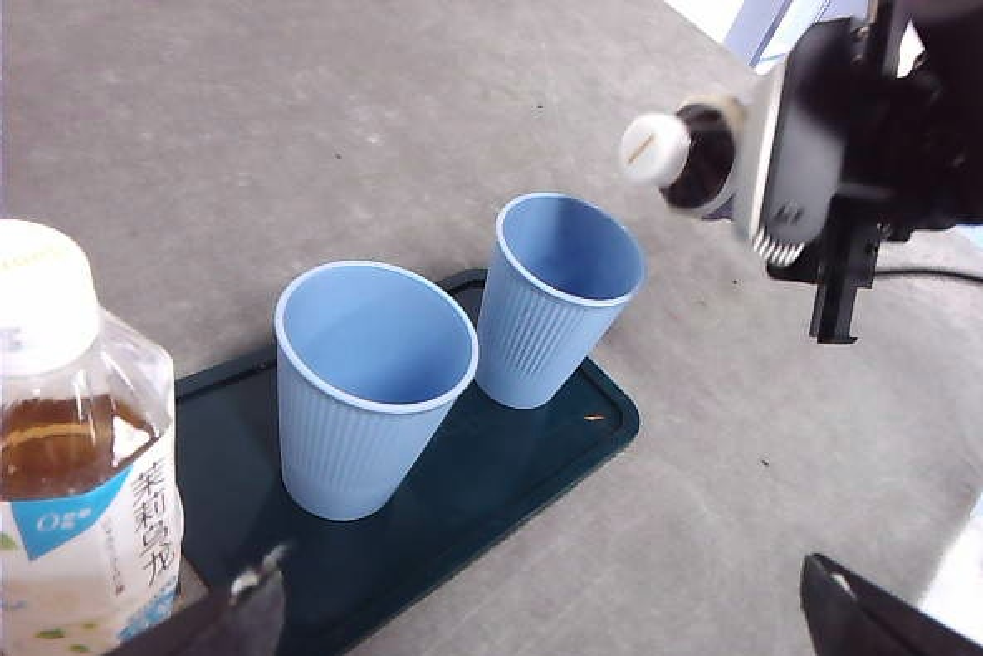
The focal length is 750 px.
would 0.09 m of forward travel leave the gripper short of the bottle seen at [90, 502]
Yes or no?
No

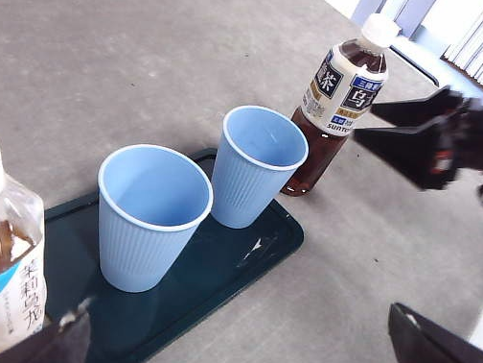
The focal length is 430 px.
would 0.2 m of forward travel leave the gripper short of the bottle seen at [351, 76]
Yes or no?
Yes

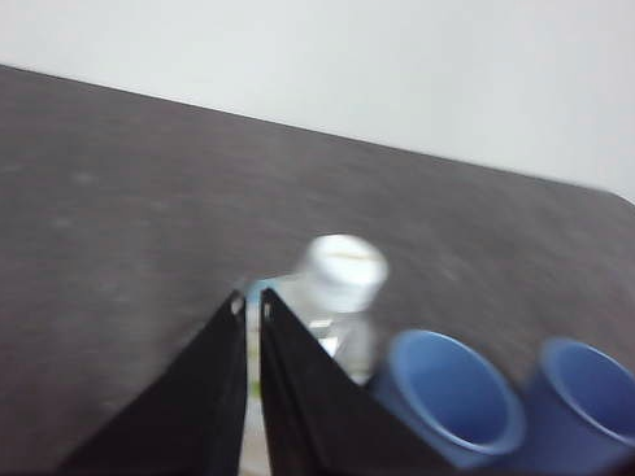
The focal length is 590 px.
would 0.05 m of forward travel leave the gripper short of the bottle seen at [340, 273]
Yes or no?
Yes

